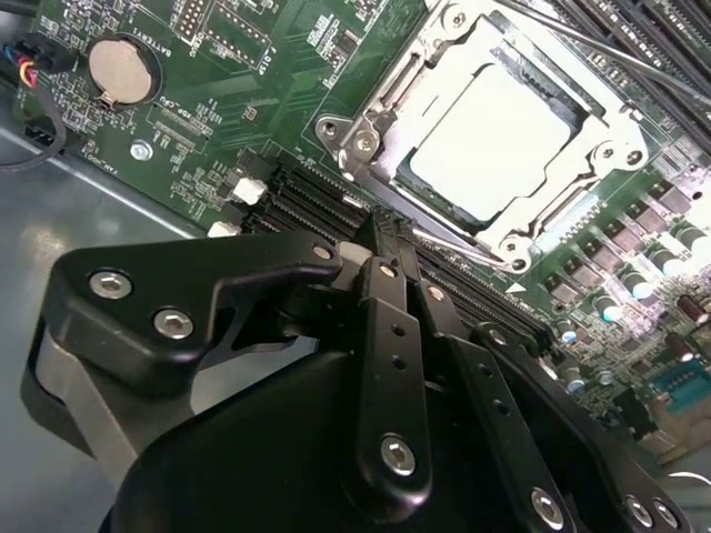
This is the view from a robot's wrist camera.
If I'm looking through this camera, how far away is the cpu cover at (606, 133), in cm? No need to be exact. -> The camera is 15 centimetres from the cpu cover at (606, 133).
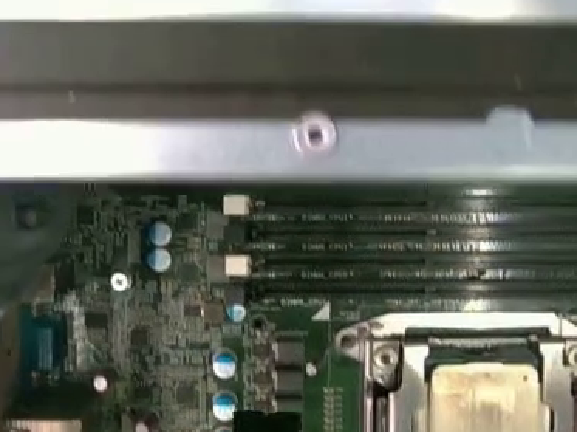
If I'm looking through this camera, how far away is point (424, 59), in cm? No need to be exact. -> The camera is 7 centimetres from point (424, 59).
